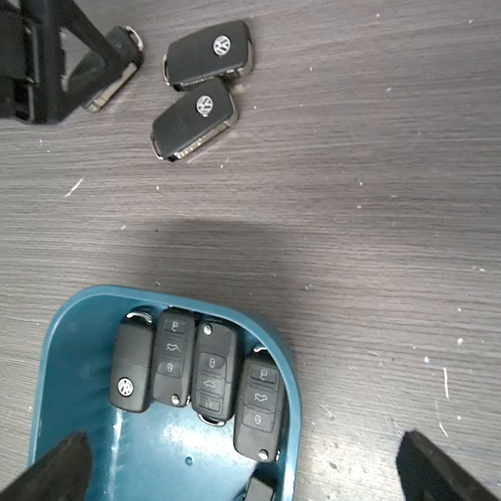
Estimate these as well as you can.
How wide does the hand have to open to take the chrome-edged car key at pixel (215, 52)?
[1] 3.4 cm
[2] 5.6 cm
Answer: [1]
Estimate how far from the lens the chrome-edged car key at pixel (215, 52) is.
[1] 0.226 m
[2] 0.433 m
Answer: [1]
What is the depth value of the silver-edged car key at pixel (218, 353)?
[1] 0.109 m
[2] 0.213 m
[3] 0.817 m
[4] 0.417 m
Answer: [2]
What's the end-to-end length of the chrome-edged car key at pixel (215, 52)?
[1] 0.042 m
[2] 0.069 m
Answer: [2]
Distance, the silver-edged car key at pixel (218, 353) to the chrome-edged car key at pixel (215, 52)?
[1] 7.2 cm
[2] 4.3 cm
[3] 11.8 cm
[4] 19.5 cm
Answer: [4]
